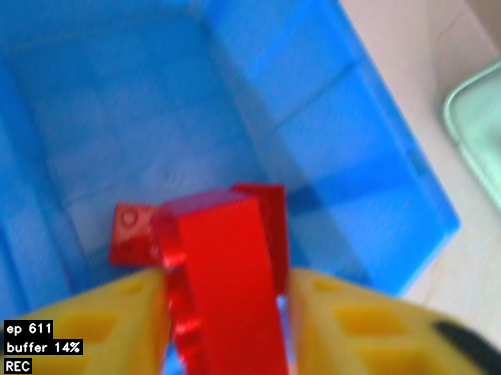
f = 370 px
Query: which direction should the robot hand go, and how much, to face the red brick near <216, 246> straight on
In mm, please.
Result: left: 3 / up: 17
